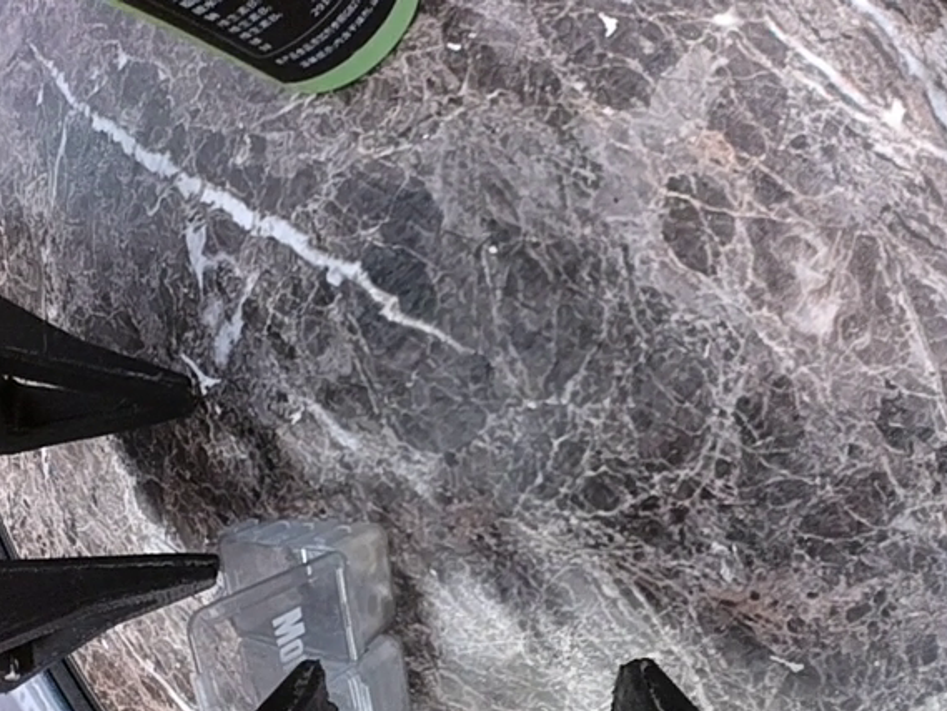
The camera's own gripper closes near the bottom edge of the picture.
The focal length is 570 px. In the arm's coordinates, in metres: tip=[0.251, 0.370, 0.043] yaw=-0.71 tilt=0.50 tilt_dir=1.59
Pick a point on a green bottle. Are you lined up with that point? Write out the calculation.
Green bottle: pixel (313, 45)
Where the gripper would land: (521, 620)
Gap right in the image ≈ -0.038 m
Gap up in the image ≈ 0.127 m
Image right, in the arm's axes = (cos(yaw), sin(yaw)) = (cos(-0.71), sin(-0.71)) = (0.758, -0.652)
Image up, in the arm's axes = (-sin(yaw), cos(yaw)) = (0.652, 0.758)
Move = gap right × image right + gap up × image up = -0.038 × (0.758, -0.652) + 0.127 × (0.652, 0.758) = (0.054, 0.121) m
Target = tip + move = (0.251, 0.370) + (0.054, 0.121) = (0.305, 0.491) m
Length of the move = √(0.054² + 0.121²) = 0.133 m
Lined up (within 0.02 m)? 0.133 ≥ 0.02, so no
